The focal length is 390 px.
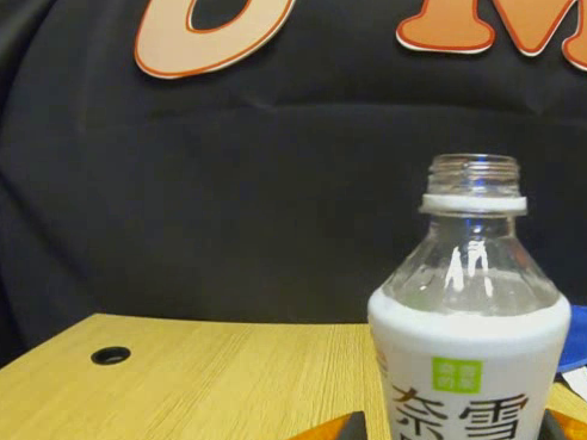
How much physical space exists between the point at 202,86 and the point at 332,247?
310 mm

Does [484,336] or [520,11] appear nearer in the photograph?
[484,336]

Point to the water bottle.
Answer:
(469, 390)

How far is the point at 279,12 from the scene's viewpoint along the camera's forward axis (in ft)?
1.483

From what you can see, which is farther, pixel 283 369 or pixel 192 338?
pixel 192 338

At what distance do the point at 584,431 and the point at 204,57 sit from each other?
57.8 centimetres

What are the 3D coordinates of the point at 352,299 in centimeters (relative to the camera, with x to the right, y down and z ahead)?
(7.6, 12.0, 49.2)

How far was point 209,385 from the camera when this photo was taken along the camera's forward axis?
1.177 ft

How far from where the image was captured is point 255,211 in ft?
1.646

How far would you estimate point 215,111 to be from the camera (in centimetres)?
49.6

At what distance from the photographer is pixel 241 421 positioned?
28.9 centimetres

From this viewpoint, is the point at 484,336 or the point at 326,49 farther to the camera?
the point at 326,49

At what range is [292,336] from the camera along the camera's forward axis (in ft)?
1.553

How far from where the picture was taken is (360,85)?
17.14 inches

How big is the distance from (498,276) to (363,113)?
1.269ft

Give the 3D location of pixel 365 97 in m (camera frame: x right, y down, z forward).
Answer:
(0.076, -0.169, 0.437)

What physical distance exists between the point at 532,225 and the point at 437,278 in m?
0.402

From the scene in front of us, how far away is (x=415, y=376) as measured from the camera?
9.1cm
